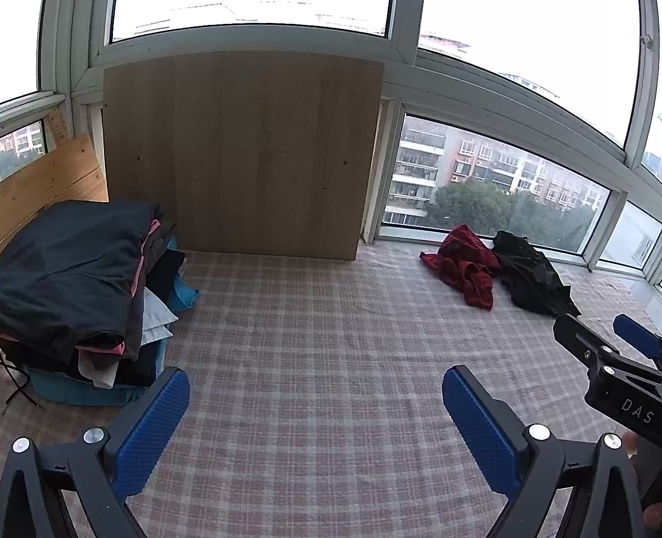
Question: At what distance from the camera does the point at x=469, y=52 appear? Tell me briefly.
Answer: 50.3 centimeters or so.

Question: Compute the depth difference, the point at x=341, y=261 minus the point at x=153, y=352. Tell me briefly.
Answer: Roughly 31.3 centimeters farther from the camera.

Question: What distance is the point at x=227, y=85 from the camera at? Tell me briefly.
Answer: About 44.6 centimeters.

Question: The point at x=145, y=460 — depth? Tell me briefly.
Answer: Roughly 6.5 centimeters from the viewpoint.

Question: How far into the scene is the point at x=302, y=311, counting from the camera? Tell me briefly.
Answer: Close to 50.1 centimeters.

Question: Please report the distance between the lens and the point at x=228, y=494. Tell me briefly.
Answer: 25.0 centimeters.

